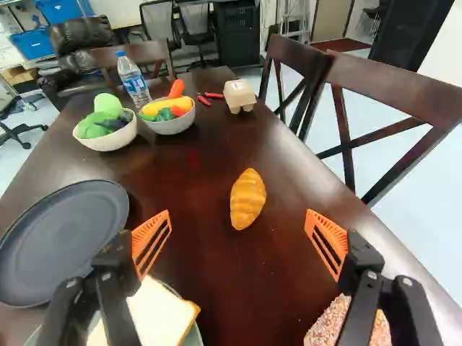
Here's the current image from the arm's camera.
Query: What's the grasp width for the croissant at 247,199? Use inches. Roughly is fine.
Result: 3 in
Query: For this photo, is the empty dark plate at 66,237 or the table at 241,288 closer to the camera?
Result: the table
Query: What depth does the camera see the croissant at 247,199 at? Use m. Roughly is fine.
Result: 0.31 m
